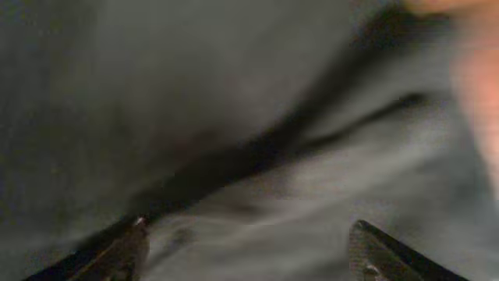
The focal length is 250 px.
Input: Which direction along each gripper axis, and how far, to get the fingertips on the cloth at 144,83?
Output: left: 5.9 cm / up: 4.1 cm / forward: 7.2 cm
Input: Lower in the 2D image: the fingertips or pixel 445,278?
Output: pixel 445,278
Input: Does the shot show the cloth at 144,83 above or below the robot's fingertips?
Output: above
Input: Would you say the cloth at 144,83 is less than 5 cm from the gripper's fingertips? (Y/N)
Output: N
